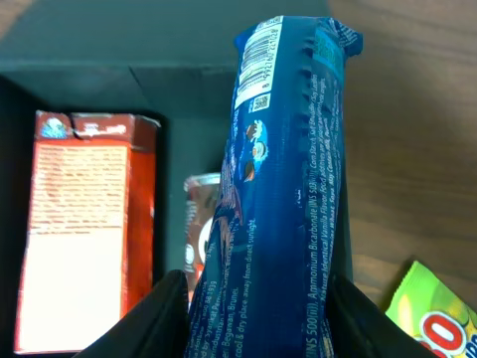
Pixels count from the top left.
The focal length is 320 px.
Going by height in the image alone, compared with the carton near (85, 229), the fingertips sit lower.
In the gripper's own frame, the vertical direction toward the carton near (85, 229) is down.
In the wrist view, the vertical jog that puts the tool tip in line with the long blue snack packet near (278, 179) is 3.6 centimeters up.
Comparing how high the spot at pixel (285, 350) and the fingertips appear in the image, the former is lower.
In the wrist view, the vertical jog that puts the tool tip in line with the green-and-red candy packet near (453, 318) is 10.8 centimeters down.
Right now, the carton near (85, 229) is 13.6 centimeters from the gripper tips.
